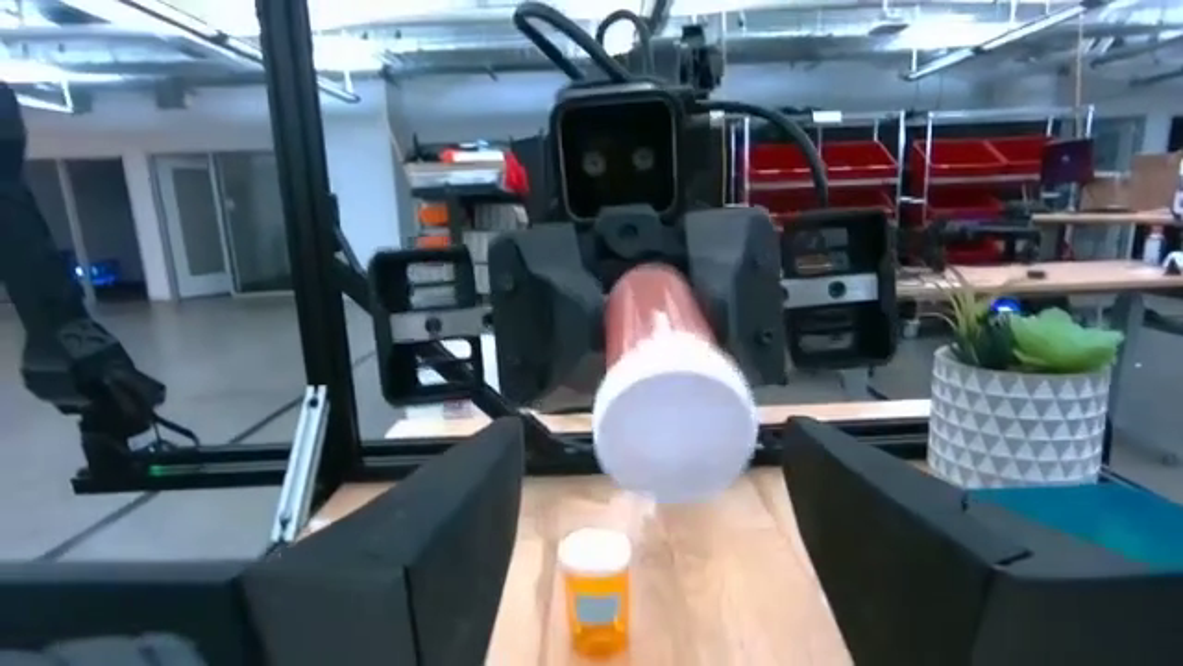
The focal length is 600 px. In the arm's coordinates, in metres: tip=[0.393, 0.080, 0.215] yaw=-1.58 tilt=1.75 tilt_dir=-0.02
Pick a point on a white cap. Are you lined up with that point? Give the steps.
White cap: pixel (675, 430)
Spot straight below the gripper: (652, 437)
Gap right in the picture ≈ 0.002 m
Gap up in the picture ≈ -0.015 m
Picture right, in the arm's axes = (cos(yaw), sin(yaw)) = (cos(-1.58), sin(-1.58)) = (-0.009, -1.000)
Picture up, in the arm's axes = (-sin(yaw), cos(yaw)) = (1.000, -0.009)
Move = gap right × picture right + gap up × picture up = 0.002 × (-0.009, -1.000) + (-0.015) × (1.000, -0.009) = (-0.015, -0.002) m
Goal = tip + move = (0.393, 0.080) + (-0.015, -0.002) = (0.378, 0.078) m
Distance to move = √((-0.015)² + (-0.002)²) = 0.015 m
Lined up (within 0.02 m)? 0.015 < 0.02, so yes
